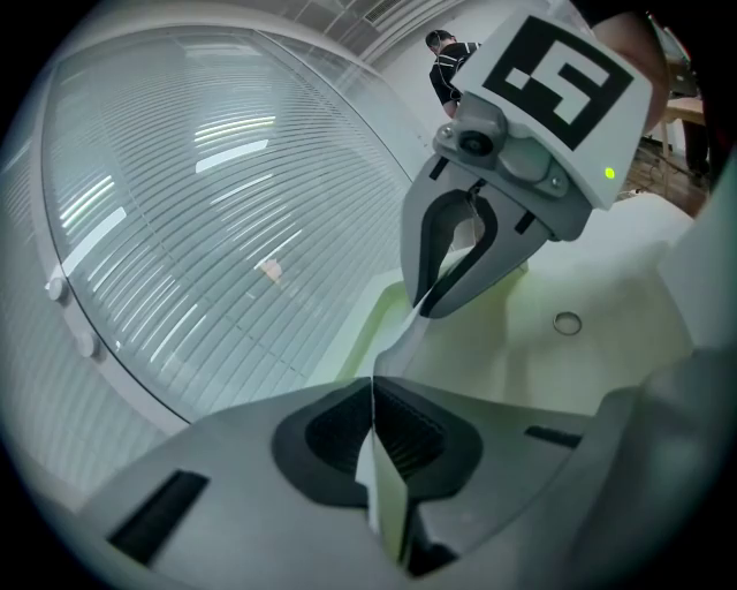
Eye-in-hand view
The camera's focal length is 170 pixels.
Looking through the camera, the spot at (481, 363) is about 0.14m away.
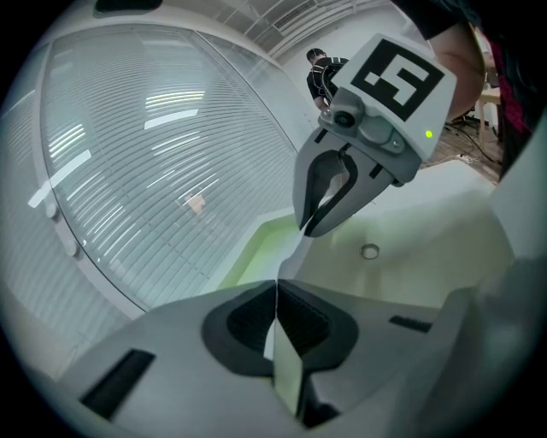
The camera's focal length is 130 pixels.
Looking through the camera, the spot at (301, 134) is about 0.89m away.
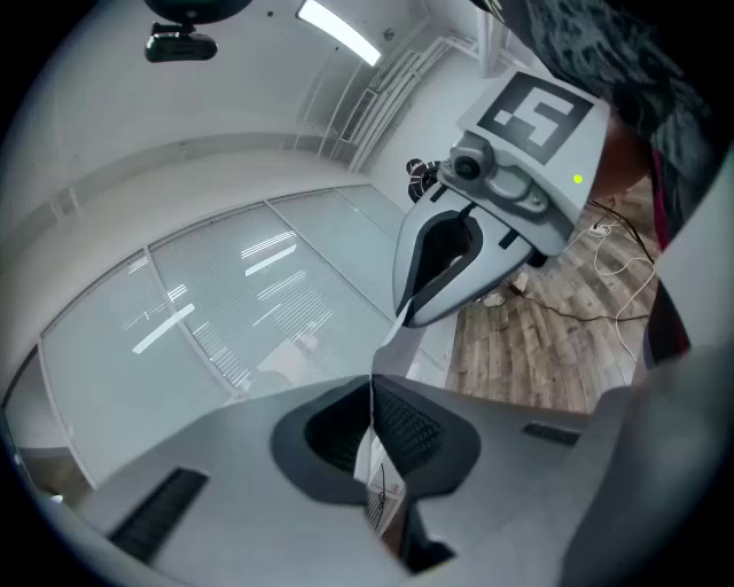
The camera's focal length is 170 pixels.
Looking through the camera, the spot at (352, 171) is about 2.24m away.
